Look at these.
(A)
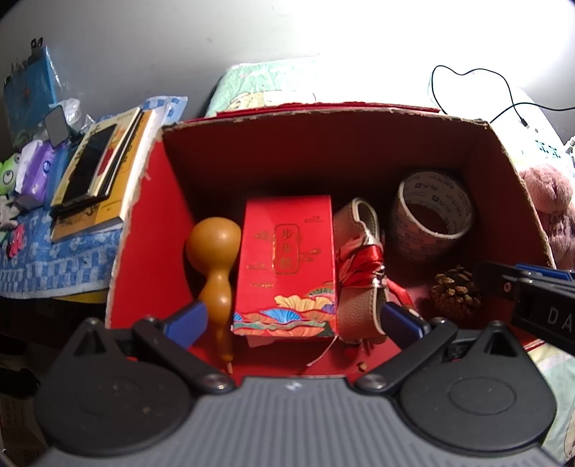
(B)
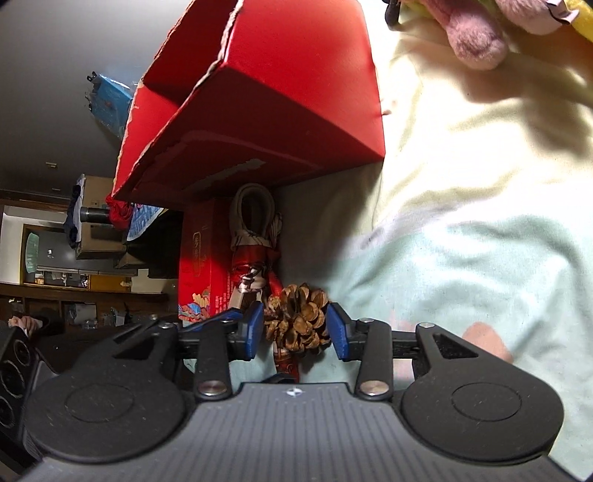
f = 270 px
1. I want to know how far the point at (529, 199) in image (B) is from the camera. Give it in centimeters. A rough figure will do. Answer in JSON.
{"estimate_cm": 11}
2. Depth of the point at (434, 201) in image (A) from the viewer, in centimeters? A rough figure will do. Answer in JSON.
{"estimate_cm": 27}
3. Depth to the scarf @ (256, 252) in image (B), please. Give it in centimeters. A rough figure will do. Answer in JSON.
{"estimate_cm": 22}
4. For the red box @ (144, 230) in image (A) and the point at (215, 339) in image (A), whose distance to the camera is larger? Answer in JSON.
{"estimate": "point at (215, 339) in image (A)"}
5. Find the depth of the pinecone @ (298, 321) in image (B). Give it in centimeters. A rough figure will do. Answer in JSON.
{"estimate_cm": 16}
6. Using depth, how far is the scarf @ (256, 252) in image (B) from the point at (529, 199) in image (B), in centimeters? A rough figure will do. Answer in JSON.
{"estimate_cm": 20}
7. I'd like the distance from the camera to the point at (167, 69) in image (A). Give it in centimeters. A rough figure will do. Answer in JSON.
{"estimate_cm": 46}
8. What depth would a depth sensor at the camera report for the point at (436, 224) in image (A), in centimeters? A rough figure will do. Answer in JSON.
{"estimate_cm": 28}
